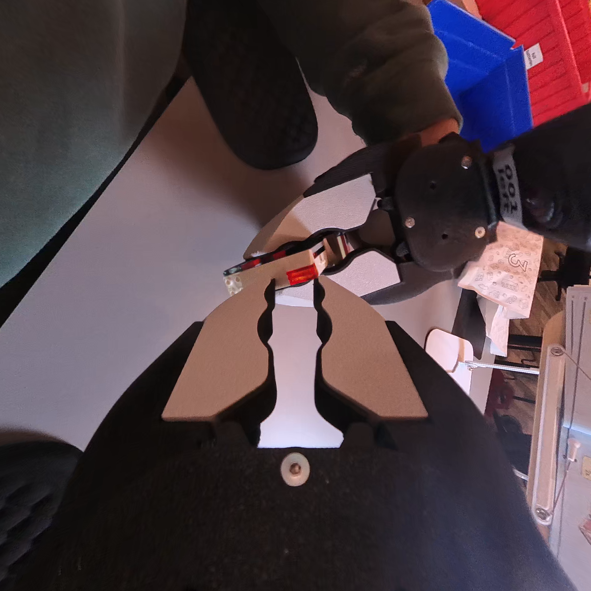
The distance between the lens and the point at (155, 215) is 22.8 cm.
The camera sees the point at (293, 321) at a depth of 30.2 cm.
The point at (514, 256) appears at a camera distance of 48.6 cm.
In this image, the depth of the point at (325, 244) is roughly 16.6 cm.
